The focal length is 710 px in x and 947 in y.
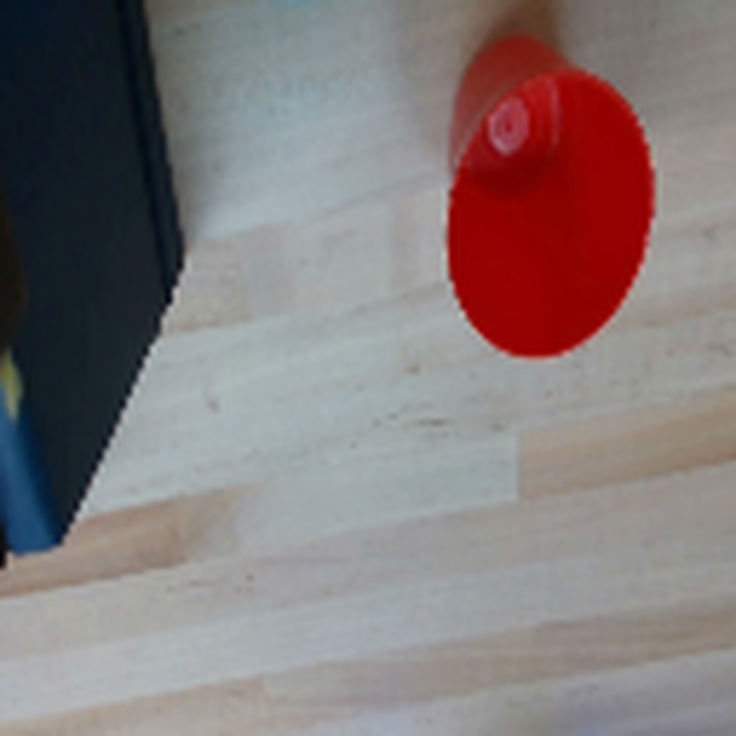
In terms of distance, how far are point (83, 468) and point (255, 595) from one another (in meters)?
0.202

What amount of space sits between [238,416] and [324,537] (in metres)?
0.074

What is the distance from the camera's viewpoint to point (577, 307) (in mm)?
289

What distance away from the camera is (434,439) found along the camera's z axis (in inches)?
15.01

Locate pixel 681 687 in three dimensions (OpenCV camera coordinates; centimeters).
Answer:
(19.3, 14.9, 44.3)

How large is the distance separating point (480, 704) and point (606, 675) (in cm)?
7.8

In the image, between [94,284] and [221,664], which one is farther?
[221,664]

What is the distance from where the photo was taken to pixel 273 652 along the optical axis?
1.413ft

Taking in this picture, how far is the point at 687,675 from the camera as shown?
1.445 ft

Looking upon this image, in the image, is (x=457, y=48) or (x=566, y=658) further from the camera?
(x=566, y=658)

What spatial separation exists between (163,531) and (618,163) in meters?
0.274

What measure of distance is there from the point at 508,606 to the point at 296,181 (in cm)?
22.5

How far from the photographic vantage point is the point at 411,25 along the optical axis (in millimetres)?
311

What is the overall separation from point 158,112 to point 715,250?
267 mm

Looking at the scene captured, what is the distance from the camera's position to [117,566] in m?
0.406

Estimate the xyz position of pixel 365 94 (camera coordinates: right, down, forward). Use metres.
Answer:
(-0.002, -0.091, 0.320)

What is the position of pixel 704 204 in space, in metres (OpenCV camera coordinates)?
(0.161, -0.058, 0.345)

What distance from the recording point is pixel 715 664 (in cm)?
43.7

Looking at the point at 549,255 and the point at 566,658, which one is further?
the point at 566,658

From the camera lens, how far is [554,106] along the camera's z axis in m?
0.334

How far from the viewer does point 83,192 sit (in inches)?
9.40
